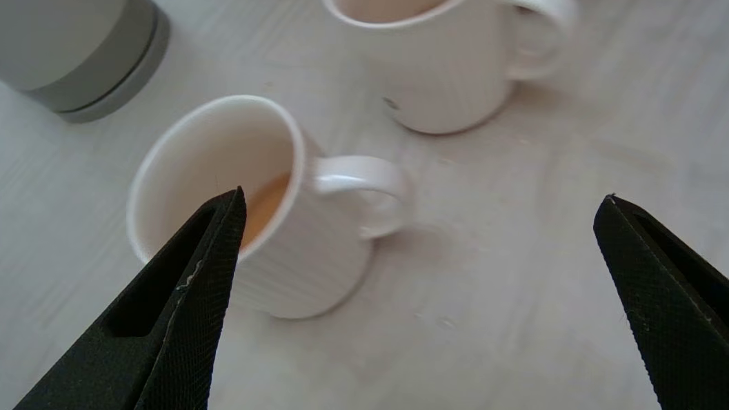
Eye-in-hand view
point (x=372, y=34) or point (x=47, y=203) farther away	point (x=47, y=203)
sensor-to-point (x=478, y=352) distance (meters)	0.219
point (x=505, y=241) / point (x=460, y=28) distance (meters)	0.110
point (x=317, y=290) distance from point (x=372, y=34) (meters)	0.130
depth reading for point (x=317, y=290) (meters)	0.238
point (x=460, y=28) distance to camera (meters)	0.207
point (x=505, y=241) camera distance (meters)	0.236
